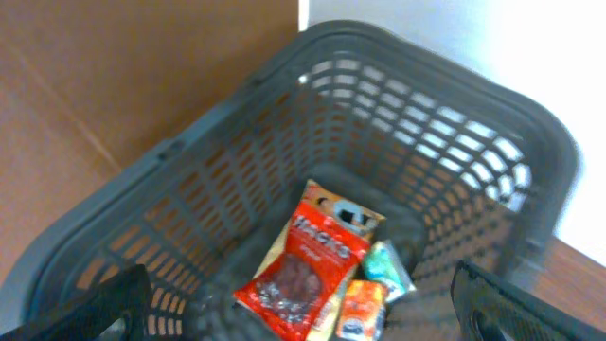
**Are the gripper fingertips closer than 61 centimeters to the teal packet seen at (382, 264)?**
yes

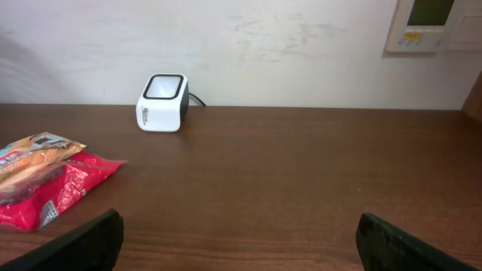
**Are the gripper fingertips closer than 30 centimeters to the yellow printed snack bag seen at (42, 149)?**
no

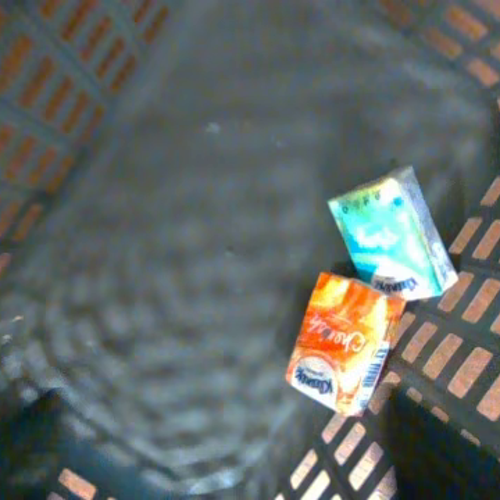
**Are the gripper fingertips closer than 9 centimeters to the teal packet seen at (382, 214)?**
no

